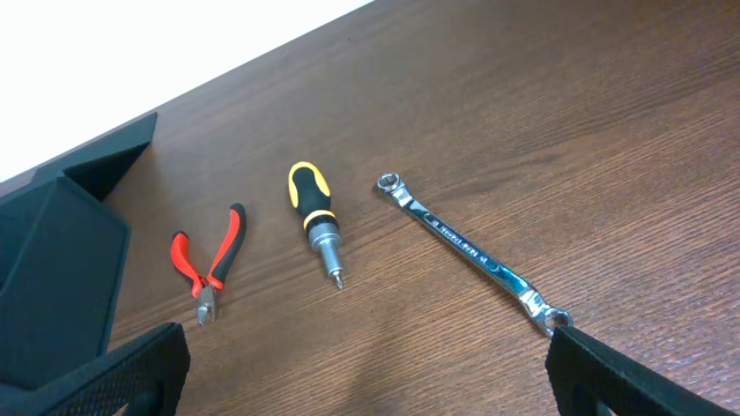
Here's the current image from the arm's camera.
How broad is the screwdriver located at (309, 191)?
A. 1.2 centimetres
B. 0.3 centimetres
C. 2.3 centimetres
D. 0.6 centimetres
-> C
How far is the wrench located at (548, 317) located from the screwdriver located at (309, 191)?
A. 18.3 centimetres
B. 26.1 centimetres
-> A
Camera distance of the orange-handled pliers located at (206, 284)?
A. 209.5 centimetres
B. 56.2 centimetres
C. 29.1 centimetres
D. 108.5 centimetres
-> C
